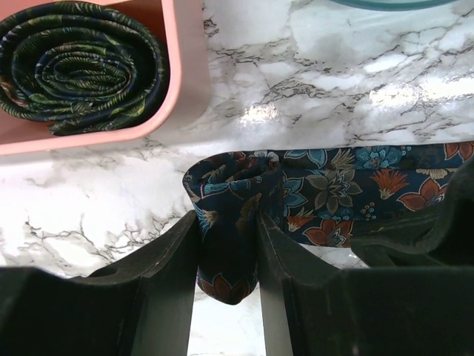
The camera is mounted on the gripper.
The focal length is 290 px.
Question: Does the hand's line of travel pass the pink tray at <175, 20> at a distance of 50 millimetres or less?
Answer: no

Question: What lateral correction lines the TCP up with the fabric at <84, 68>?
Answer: left: 8.3 centimetres

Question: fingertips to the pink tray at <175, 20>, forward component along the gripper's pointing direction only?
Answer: ~4.2 centimetres

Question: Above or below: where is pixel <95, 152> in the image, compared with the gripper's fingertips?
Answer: above

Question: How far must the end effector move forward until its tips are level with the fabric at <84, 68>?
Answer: ~7.6 centimetres

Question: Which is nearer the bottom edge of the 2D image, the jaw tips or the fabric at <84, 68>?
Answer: the jaw tips

